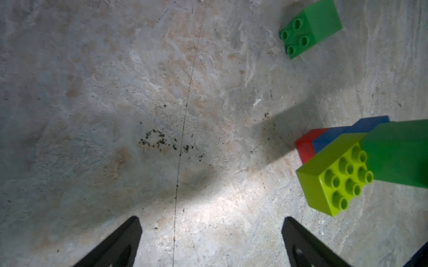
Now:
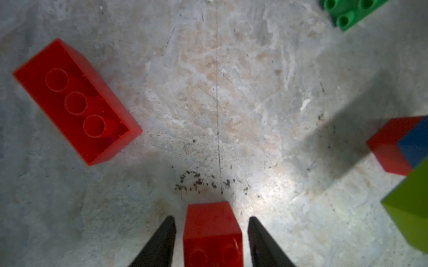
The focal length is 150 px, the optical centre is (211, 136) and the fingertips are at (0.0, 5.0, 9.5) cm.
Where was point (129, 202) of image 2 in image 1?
[91, 145]
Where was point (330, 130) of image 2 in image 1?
[271, 126]
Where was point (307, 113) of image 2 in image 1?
[257, 109]
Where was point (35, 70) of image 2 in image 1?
out of view
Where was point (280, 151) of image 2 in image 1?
[233, 133]
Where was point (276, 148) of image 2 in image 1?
[230, 129]
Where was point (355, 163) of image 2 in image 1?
[284, 155]
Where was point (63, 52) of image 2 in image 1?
out of view
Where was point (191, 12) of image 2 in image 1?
[184, 3]
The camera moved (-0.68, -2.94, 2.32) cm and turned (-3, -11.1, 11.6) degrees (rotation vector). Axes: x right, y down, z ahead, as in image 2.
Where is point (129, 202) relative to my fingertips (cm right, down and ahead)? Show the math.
Match in image 1: (91, 145)
Lens distortion: small
Without the rotation = (91, 145) rotated by (3, 11.1, -11.6) degrees = (136, 155)
Parallax in y = 155 - 202 = -47 px
Pixels from centre = 155 - 136 = 19 px
Depth = (focal length * move down - pixels from centre * move ahead) / parallax = (150 * (-2.94) - 19 * 2.32) / (-47) = (-441 - 44.08) / (-47) = -485.08 / (-47) = 10.3 cm
Right of the camera: about -5.6 cm
Down from the camera: about 4.3 cm
Offset = (right, down, depth) - fingertips = (-5.6, 4.3, 10.3) - (0.0, 5.0, 9.5) = (-5.6, -0.7, 0.8) cm
Between the fingers? no
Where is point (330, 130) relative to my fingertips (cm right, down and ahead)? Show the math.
Match in image 1: (271, 126)
Lens distortion: small
Without the rotation = (271, 126) rotated by (3, 11.1, -11.6) degrees = (304, 100)
Parallax in y = 100 - 130 = -30 px
Pixels from centre = 100 - 136 = -36 px
Depth = (focal length * move down - pixels from centre * move ahead) / parallax = (150 * (-2.94) - (-36) * 2.32) / (-30) = (-441 - (-83.52)) / (-30) = -357.48 / (-30) = 11.9 cm
Right of the camera = (x - centre x) * depth / focal length = (330 - 211) * 11.9 / 150 = 9.4 cm
Down from the camera = (y - centre y) * depth / focal length = (130 - 136) * 11.9 / 150 = -0.5 cm
Offset = (right, down, depth) - fingertips = (9.4, -0.5, 11.9) - (0.0, 5.0, 9.5) = (9.4, -5.5, 2.4) cm
Between the fingers? no
